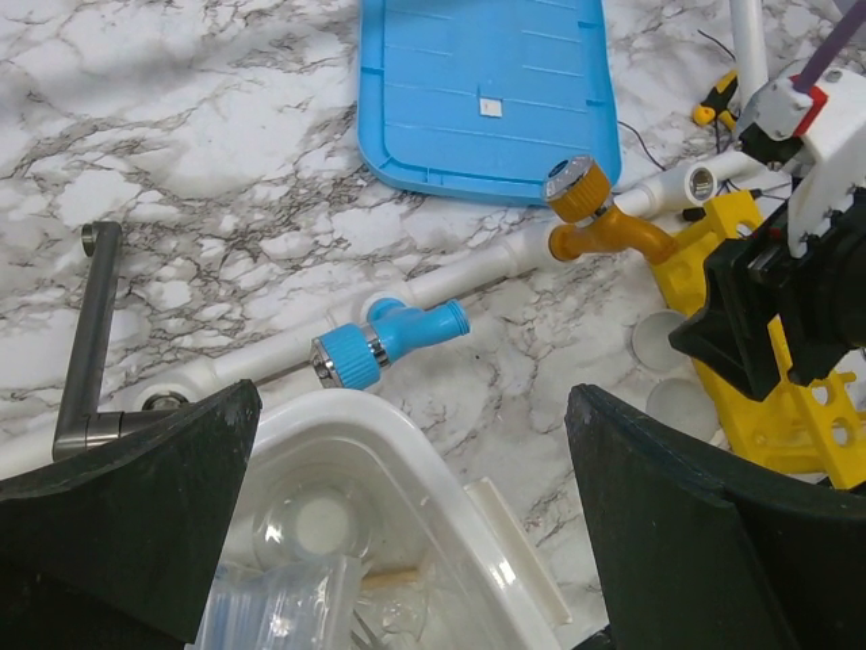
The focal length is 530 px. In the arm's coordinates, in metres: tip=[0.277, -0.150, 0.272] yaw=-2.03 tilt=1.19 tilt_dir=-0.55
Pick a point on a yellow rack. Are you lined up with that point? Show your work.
Yellow rack: pixel (804, 429)
Spot straight below the gripper: (381, 431)
Error right in the picture ≈ 0.347 m
Error up in the picture ≈ 0.022 m
Picture right, in the arm's axes = (cos(yaw), sin(yaw)) = (cos(-2.03), sin(-2.03)) = (-0.443, -0.896)
Picture up, in the arm's axes = (-sin(yaw), cos(yaw)) = (0.896, -0.443)
Move = error right * picture right + error up * picture up = 0.347 * (-0.443, -0.896) + 0.022 * (0.896, -0.443) = (-0.134, -0.321) m
Goal = tip + move = (0.277, -0.150) + (-0.134, -0.321) = (0.143, -0.471) m
Length of the move = sqrt((-0.134)^2 + (-0.321)^2) = 0.348 m
Lined up (within 0.02 m)? 0.348 >= 0.02, so no
